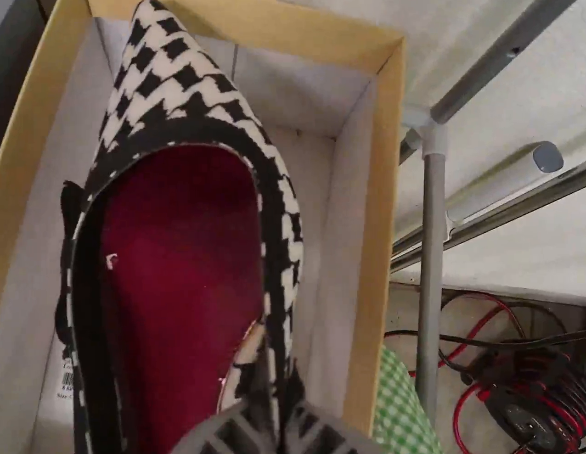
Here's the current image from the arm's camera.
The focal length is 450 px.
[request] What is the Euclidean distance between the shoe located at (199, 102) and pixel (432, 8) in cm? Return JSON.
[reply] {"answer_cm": 18.3}
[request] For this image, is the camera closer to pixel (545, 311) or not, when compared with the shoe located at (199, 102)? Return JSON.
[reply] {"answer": false}
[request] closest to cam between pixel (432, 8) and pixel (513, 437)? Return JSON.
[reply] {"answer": "pixel (432, 8)"}
